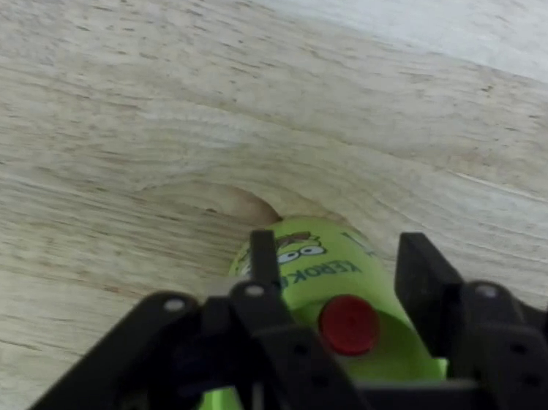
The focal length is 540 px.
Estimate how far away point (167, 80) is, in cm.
25.4
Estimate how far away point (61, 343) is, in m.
0.293
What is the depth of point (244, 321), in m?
0.114
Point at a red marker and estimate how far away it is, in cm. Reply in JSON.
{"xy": [350, 326], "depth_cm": 15.9}
